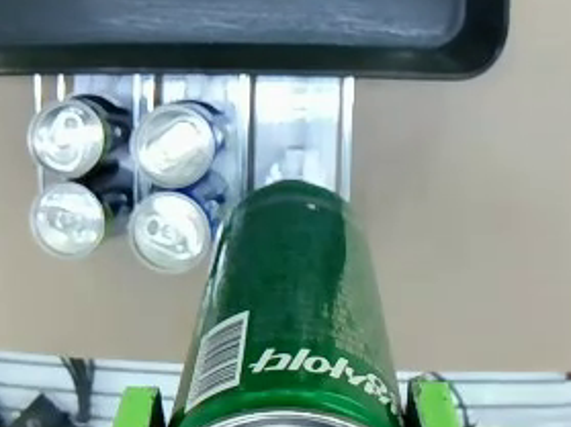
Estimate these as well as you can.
The depth at the spot at pixel (375, 62) is 40.2 centimetres.
The spot at pixel (375, 62) lies at a distance from the can seen at (287, 334) of about 28.5 centimetres.
Relative to the camera, the can seen at (287, 334) sits at a depth of 14.3 centimetres.
Measured from the camera, the spot at pixel (271, 25) is 40.6 centimetres away.
